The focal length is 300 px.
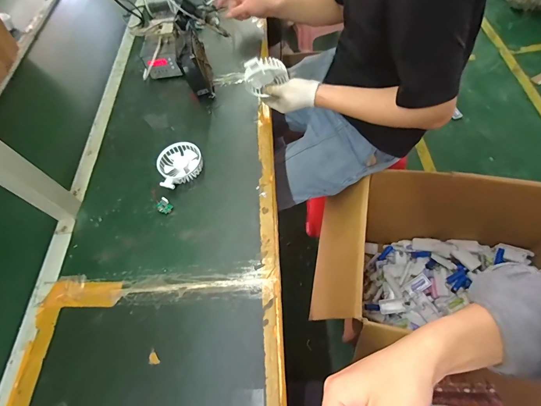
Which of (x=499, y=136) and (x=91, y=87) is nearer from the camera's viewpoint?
(x=91, y=87)

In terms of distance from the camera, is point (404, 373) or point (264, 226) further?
point (264, 226)

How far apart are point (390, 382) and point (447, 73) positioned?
508 millimetres

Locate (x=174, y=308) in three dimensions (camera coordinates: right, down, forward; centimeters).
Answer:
(-15.9, 17.5, 50.2)

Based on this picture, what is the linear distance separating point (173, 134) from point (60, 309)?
0.403 metres

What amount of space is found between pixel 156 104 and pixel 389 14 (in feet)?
1.811

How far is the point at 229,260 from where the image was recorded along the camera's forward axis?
1.767ft

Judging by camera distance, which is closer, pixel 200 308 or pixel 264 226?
pixel 200 308

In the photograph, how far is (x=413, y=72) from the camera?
0.525 metres

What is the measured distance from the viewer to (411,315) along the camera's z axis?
3.287 ft

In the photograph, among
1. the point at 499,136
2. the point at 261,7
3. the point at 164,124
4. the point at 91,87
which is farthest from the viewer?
the point at 499,136

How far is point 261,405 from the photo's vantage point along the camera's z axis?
0.426 m

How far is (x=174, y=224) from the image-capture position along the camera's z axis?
22.95 inches

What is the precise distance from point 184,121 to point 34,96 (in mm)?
572

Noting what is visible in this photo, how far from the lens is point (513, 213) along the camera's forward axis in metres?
0.858

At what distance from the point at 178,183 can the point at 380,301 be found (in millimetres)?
797

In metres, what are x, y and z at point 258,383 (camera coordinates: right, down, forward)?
(-0.017, 0.262, 0.439)

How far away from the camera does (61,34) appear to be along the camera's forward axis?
1.083 metres

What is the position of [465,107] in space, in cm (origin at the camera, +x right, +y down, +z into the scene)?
(99.9, -48.8, 155.0)

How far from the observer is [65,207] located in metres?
0.587

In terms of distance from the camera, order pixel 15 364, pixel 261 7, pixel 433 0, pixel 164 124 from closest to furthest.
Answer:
pixel 433 0, pixel 15 364, pixel 164 124, pixel 261 7

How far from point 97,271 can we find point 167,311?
163mm

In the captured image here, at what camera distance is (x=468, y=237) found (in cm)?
102.2
